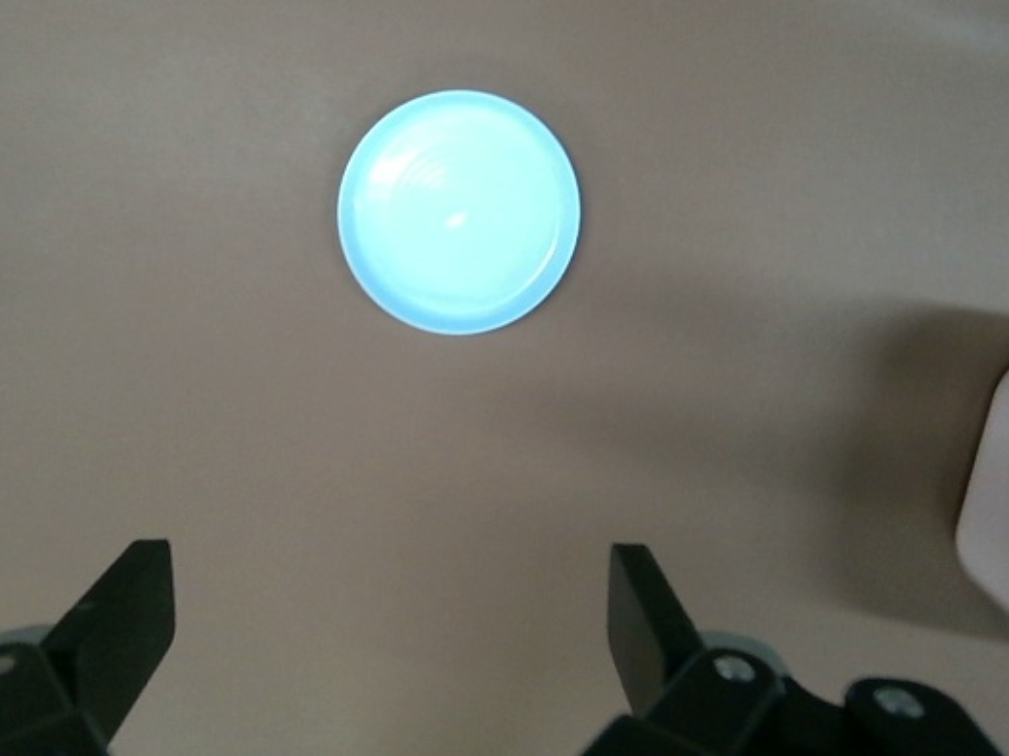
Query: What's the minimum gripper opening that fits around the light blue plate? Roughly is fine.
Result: 184 millimetres.
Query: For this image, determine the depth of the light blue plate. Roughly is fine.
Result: 579 millimetres.
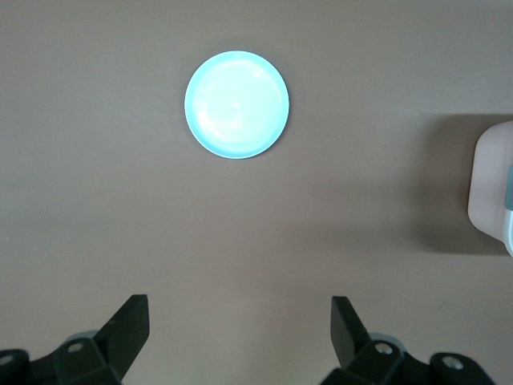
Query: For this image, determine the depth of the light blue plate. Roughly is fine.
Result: 555 millimetres.
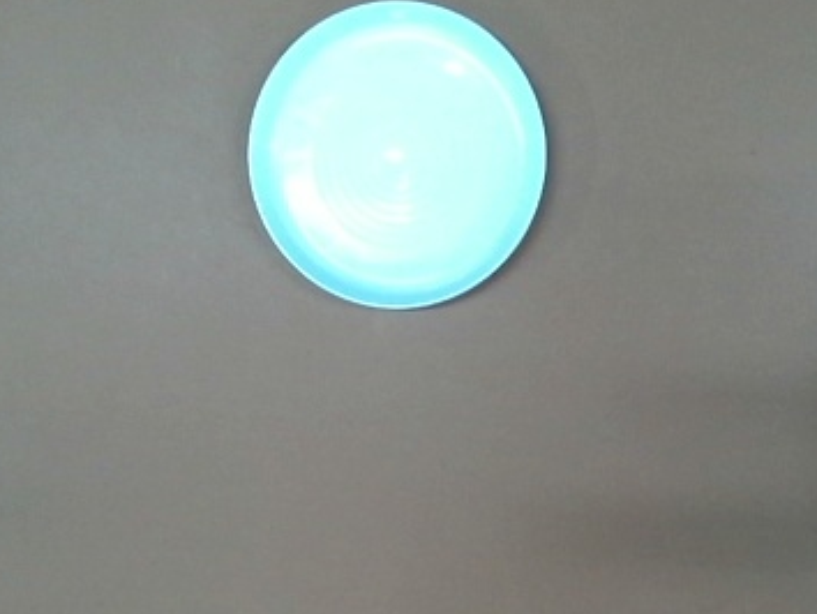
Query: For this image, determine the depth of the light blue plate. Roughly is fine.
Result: 559 millimetres.
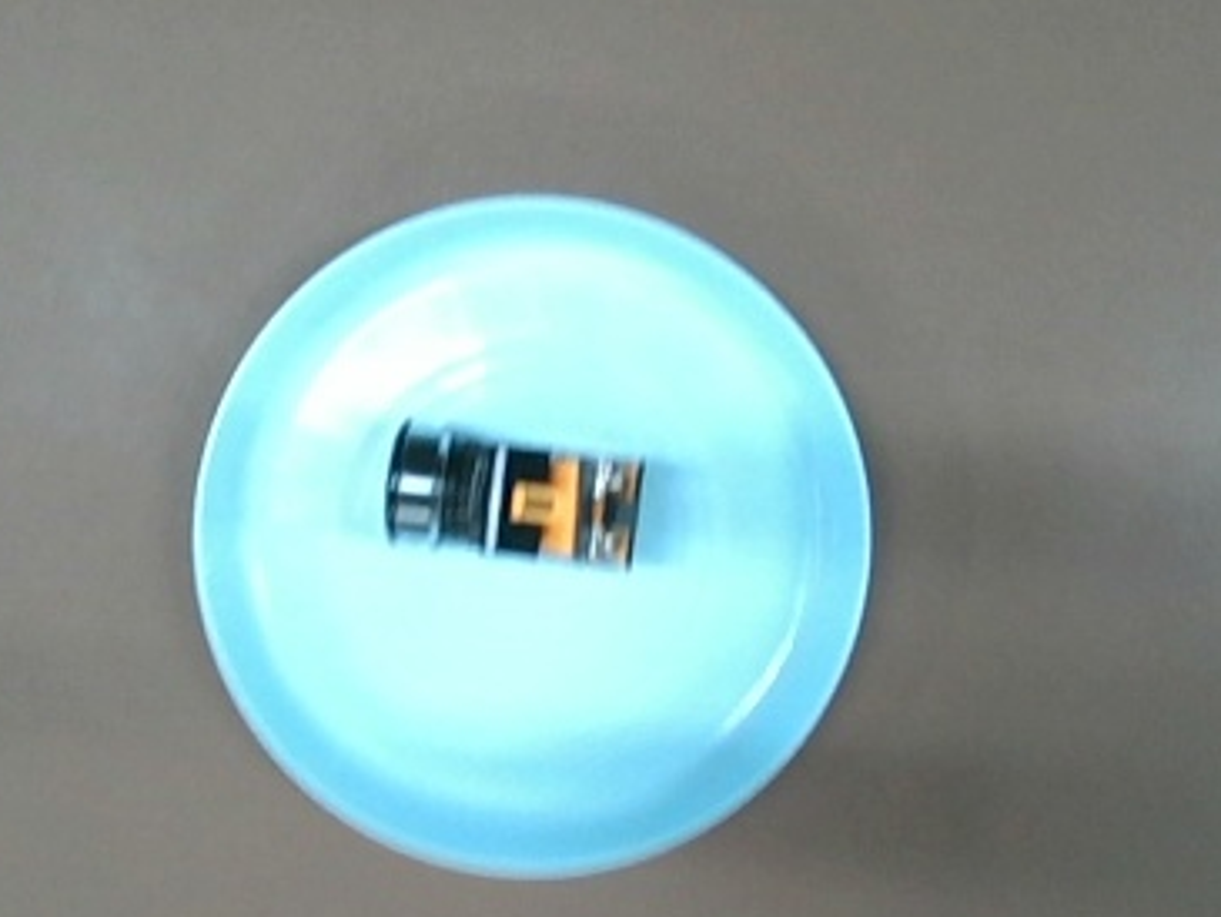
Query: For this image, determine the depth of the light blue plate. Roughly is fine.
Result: 375 millimetres.
